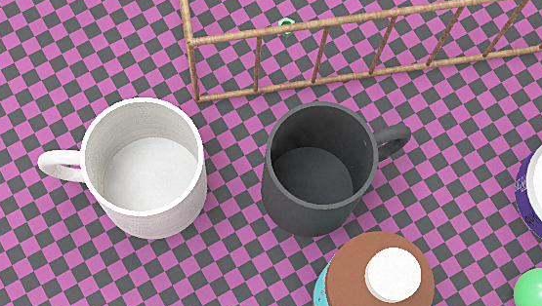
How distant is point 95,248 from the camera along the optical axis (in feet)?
2.051

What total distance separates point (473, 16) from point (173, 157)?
270 mm

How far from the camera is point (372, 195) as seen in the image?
646 millimetres

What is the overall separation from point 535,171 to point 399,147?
4.04 inches

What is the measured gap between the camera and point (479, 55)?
2.216ft

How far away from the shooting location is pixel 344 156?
0.633 metres

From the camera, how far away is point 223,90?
0.664 m

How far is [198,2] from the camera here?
685 millimetres

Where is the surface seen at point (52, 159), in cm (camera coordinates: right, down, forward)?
(-15.0, 0.4, 56.7)

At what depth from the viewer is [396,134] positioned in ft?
1.867

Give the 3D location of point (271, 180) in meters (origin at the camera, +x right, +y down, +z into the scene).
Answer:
(0.001, 0.018, 0.545)

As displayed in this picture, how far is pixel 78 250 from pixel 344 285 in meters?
0.223

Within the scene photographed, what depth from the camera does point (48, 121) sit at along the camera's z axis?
25.64 inches

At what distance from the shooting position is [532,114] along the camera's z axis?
26.37 inches

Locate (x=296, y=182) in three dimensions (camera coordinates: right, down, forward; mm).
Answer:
(19, 23, 642)
